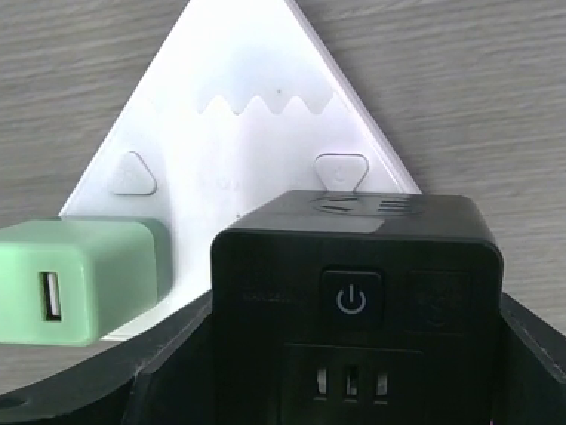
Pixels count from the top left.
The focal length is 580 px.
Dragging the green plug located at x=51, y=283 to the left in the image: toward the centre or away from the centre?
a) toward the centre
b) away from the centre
b) away from the centre
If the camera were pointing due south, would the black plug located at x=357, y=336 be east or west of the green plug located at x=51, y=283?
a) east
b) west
b) west
